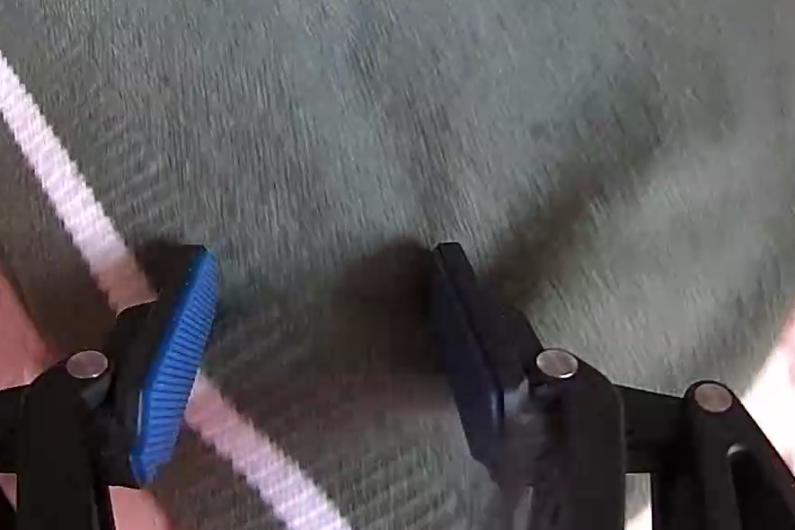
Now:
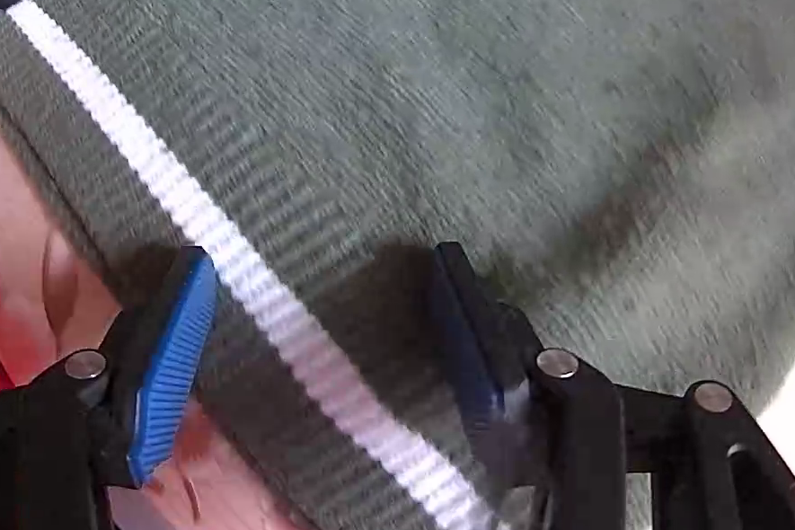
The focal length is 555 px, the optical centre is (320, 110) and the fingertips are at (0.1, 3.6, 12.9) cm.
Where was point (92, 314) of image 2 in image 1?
[10, 329]
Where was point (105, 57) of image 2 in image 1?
[33, 73]
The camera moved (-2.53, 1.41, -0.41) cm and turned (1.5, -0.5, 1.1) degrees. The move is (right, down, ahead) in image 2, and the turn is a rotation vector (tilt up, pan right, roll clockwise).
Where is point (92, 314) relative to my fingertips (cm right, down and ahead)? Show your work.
Same point in image 1: (10, 329)
Lens distortion: too large to triangulate
Depth by eye ≈ 12.9 cm
Right of the camera ≈ -5.9 cm
Down from the camera ≈ 5.3 cm
From the fingertips = (right, down, depth) - fingertips = (-5.9, 5.3, 12.9) - (0.1, 3.6, 12.9) = (-6.0, 1.7, 0.0) cm
Between the fingers? no
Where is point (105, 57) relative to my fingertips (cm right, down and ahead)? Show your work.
Same point in image 1: (33, 73)
Lens distortion: too large to triangulate
Depth by eye ≈ 16.9 cm
Right of the camera ≈ -6.9 cm
Down from the camera ≈ -1.7 cm
From the fingertips = (right, down, depth) - fingertips = (-6.9, -1.7, 16.9) - (0.1, 3.6, 12.9) = (-7.0, -5.3, 4.0) cm
Between the fingers? no
